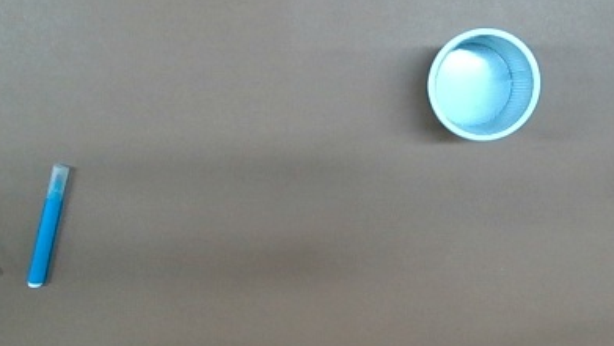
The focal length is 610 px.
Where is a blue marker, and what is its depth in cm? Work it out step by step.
Location: (58, 175)
Edge pixels: (35, 286), (62, 165)
Apparent size = sqrt((62 - 35)^2 + (286 - 165)^2) = 124 px
True size: about 12.9 cm
Depth = focal length * true size / apparent size = 610 * 12.9 / 124 = 63.5 cm
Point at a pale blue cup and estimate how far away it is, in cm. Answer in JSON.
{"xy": [486, 82], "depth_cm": 57.3}
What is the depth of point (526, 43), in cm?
57.6
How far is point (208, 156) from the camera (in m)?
0.602
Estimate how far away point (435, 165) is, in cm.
60.0
